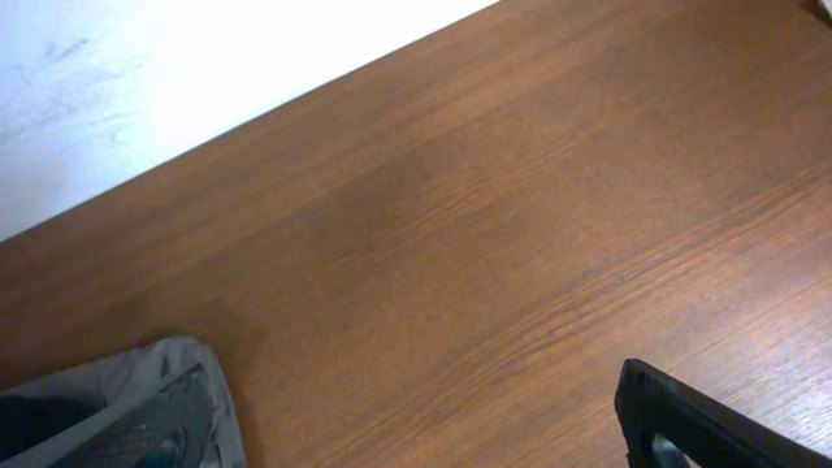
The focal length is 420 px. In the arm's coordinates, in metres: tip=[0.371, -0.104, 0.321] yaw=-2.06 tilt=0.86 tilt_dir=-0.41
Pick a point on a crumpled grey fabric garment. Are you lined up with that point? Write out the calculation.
Crumpled grey fabric garment: pixel (131, 378)
Going straight down, the gripper lands at: (447, 404)
Error right in the image ~ -0.291 m
Error up in the image ~ 0.019 m
Image right, in the arm's axes = (cos(yaw), sin(yaw)) = (cos(-2.06), sin(-2.06)) = (-0.470, -0.883)
Image up, in the arm's axes = (-sin(yaw), cos(yaw)) = (0.883, -0.470)
Move = error right * image right + error up * image up = -0.291 * (-0.470, -0.883) + 0.019 * (0.883, -0.470) = (0.154, 0.248) m
Target = tip + move = (0.371, -0.104) + (0.154, 0.248) = (0.525, 0.144) m
Distance to move = sqrt(0.154**2 + 0.248**2) = 0.292 m
Lined up (within 0.02 m)? 0.292 >= 0.02, so no
